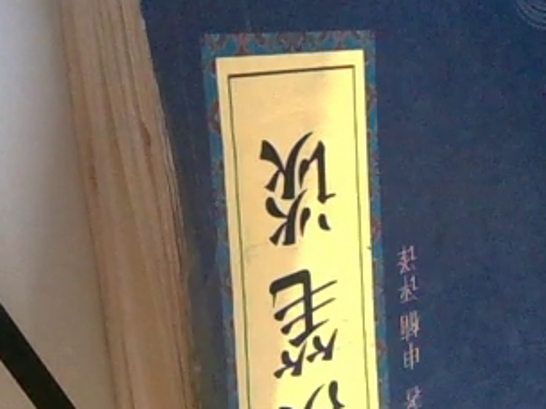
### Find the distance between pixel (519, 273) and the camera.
About 13.2 cm.

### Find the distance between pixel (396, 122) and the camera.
About 11.1 cm.

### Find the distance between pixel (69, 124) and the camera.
About 8.5 cm.

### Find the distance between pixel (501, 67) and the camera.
About 12.4 cm.

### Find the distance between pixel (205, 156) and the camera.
About 9.1 cm.

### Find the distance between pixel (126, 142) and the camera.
About 8.6 cm.

